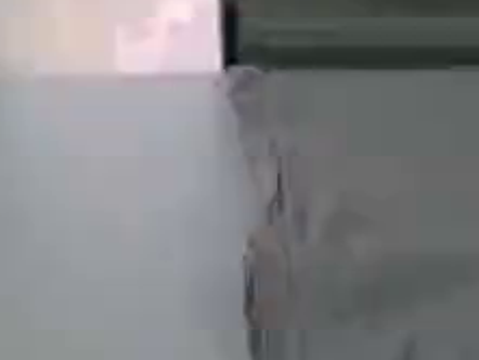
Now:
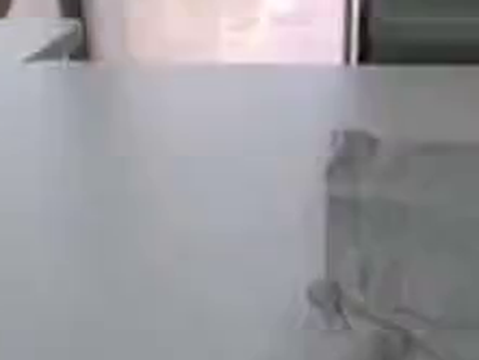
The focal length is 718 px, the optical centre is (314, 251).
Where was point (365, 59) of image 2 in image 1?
[234, 61]
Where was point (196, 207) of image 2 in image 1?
out of view
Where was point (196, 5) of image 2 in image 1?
[62, 13]
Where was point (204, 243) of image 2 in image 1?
out of view
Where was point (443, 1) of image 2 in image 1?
[316, 3]
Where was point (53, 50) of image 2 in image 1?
out of view
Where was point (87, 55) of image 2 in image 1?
out of view
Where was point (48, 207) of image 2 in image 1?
out of view
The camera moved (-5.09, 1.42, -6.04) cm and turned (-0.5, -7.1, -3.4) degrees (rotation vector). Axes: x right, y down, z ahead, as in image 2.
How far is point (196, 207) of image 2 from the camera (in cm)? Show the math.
Same point in image 1: out of view, so can't triangulate
Estimated depth ≈ 41.8 cm
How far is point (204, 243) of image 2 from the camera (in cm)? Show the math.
Same point in image 1: out of view, so can't triangulate
Estimated depth ≈ 38.1 cm
